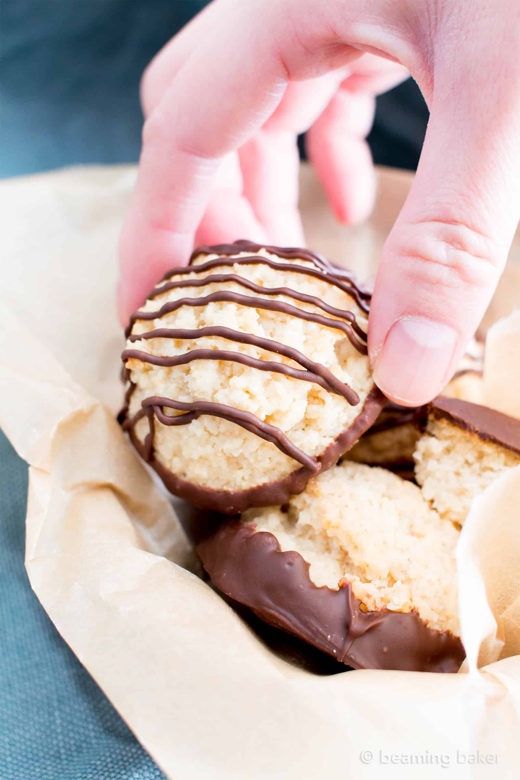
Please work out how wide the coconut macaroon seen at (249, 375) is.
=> ~4.9cm
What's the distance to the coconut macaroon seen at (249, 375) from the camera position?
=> ~15.5cm
